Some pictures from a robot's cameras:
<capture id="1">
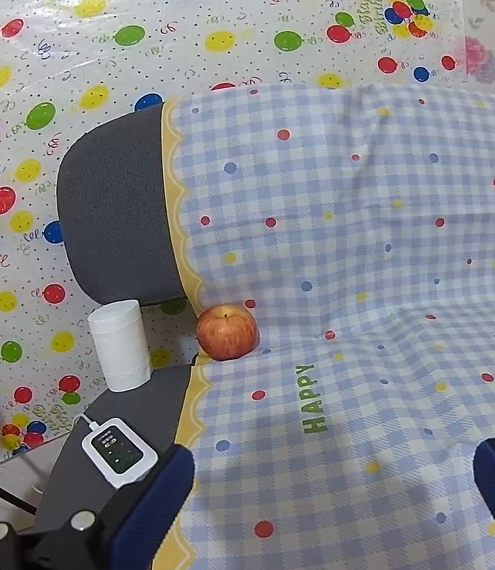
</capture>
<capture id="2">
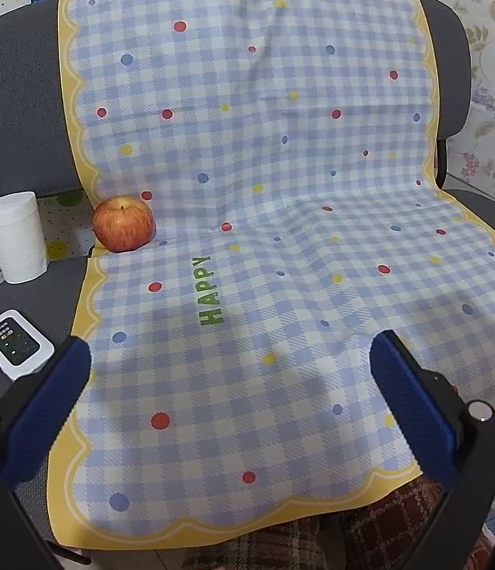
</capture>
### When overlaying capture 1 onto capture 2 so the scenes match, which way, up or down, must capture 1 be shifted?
up

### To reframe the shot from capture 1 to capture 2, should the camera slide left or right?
right

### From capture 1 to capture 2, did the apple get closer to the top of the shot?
yes

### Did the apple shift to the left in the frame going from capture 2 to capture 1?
no

